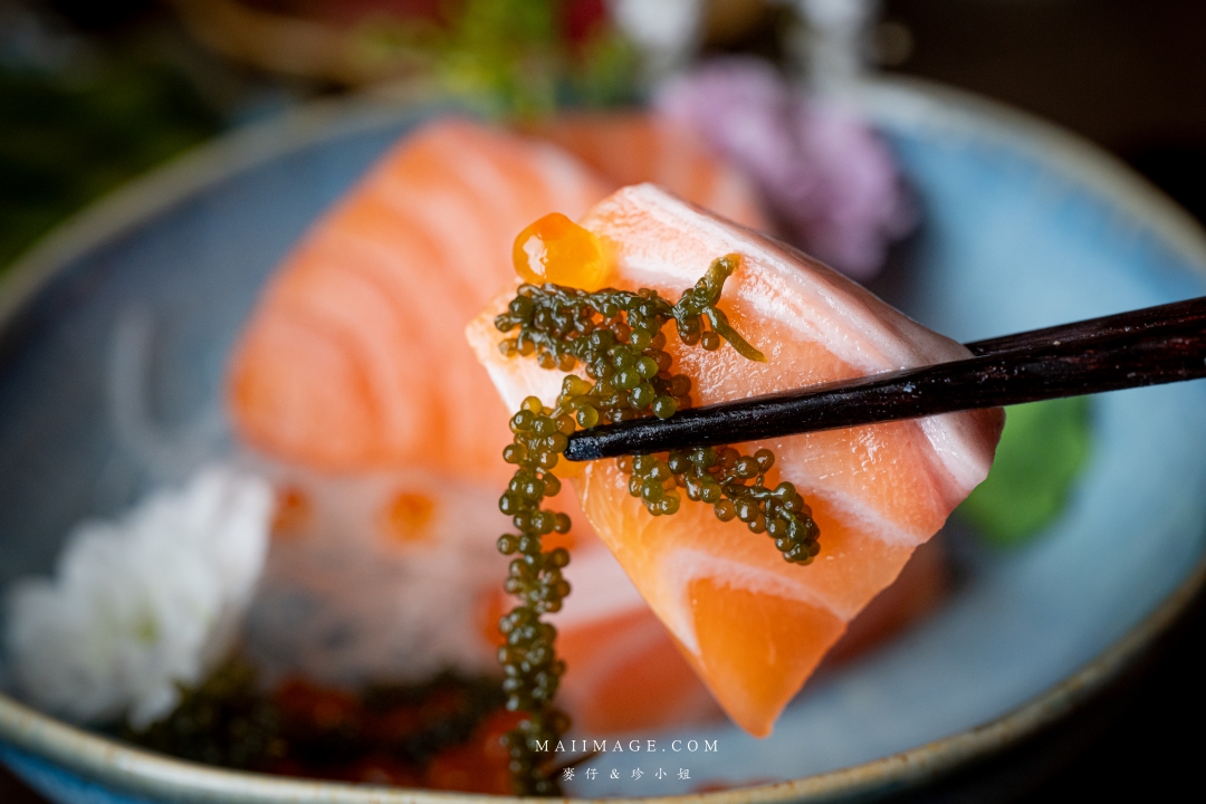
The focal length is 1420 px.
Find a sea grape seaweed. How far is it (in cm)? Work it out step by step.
Position in the image: (653, 479)
Edge pixels: (520, 793), (719, 258)
Apparent span = sqrt((719 - 520)^2 + (793 - 258)^2) = 571 px
True span: about 4.5 cm
Depth = focal length * true span / apparent span = 1420 * 4.5 / 571 = 11.2 cm
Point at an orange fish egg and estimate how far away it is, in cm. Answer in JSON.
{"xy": [561, 255], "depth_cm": 11.1}
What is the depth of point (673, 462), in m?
0.111
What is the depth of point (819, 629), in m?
0.125
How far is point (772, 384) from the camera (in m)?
0.115
